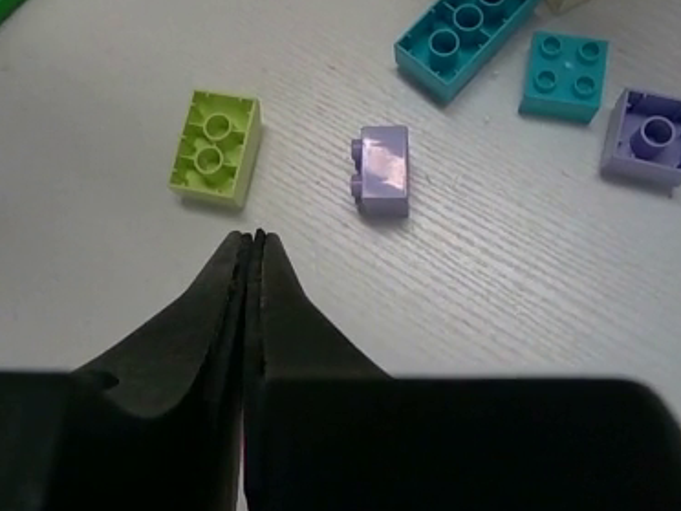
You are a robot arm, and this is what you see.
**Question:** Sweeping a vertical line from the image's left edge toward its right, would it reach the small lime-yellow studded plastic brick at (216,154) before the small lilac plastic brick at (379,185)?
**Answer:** Yes.

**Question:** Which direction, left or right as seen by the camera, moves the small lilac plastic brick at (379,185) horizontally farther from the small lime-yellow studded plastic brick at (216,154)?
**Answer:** Right.

